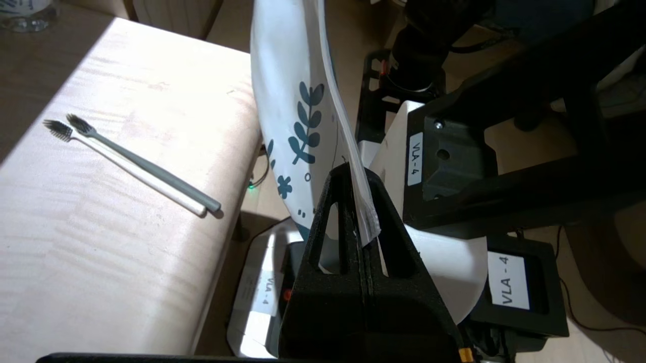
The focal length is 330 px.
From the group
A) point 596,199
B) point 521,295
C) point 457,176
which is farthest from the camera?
point 521,295

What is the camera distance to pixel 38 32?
371 millimetres

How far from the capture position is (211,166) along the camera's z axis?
339mm

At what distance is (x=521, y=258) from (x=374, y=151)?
0.241 metres

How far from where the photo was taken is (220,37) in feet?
4.645

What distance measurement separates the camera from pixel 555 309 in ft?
1.301

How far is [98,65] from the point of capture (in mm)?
367

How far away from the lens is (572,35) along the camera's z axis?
0.552 ft

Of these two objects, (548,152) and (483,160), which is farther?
(548,152)

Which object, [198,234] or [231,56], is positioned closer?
[198,234]

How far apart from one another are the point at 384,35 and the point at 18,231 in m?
1.619

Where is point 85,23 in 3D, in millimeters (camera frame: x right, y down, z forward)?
(-285, -193, 390)

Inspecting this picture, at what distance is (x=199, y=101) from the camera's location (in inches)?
14.63

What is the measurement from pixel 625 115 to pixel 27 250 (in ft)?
5.959

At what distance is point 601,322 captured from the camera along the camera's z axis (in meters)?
1.137

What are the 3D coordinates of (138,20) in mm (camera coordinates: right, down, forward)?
(-237, -211, 417)

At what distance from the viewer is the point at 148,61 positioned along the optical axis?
0.382 meters

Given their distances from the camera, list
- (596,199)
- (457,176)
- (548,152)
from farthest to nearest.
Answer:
1. (548,152)
2. (457,176)
3. (596,199)

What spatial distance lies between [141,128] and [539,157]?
5.336 ft

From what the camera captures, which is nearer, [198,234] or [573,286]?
[198,234]

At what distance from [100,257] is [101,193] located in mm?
62

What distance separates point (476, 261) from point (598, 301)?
1.366m

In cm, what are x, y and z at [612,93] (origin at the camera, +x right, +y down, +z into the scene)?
(110.4, -35.4, 126.0)
